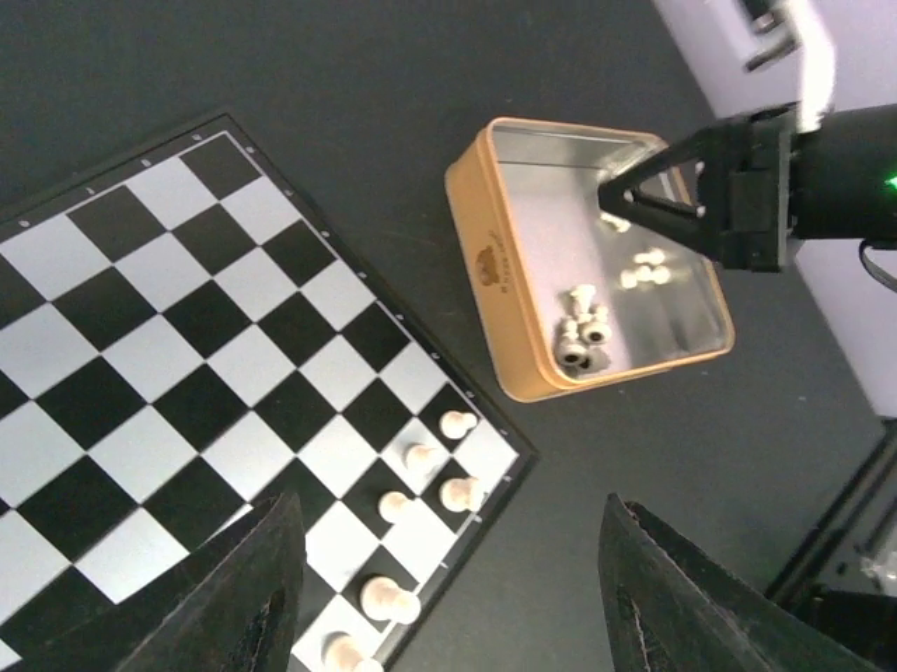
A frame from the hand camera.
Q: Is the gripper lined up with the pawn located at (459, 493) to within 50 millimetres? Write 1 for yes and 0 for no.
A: 0
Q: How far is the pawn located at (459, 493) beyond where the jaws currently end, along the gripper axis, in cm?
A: 16 centimetres
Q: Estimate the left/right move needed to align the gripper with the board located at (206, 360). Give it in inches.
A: left 5 inches
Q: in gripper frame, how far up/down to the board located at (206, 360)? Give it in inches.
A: down 2 inches
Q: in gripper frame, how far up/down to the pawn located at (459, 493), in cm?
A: down 13 centimetres
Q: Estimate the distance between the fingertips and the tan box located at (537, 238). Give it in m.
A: 0.35 metres
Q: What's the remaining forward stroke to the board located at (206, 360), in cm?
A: 16 centimetres
